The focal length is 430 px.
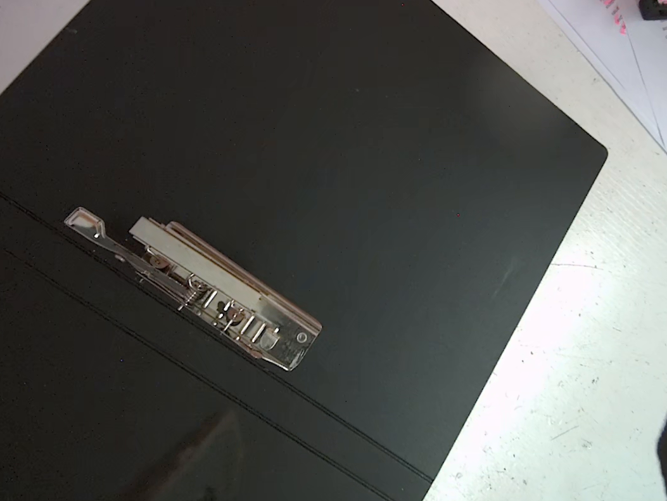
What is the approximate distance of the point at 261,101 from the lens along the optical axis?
0.875 ft

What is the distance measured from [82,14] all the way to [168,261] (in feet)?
0.456

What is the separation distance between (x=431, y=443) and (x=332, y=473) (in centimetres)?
5.9

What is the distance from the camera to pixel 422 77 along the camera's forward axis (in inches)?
10.43

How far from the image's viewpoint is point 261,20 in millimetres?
267

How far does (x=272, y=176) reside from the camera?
0.267m

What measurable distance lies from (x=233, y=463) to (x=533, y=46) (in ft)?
0.932

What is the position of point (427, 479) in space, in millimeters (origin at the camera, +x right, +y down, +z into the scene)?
(59, 127, 264)

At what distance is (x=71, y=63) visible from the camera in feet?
0.881

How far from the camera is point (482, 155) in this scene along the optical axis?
26.4 cm

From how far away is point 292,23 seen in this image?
0.875 ft

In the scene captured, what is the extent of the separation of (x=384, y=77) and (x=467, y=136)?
65 millimetres

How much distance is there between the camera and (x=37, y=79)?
269mm

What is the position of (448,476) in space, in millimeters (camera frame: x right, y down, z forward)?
(72, 128, 265)

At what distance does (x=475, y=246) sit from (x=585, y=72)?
5.76 inches

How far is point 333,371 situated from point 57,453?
13.7 cm

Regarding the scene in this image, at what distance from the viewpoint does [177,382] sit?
267 mm

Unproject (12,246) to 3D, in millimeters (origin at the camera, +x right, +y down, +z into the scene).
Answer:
(-158, -5, 269)
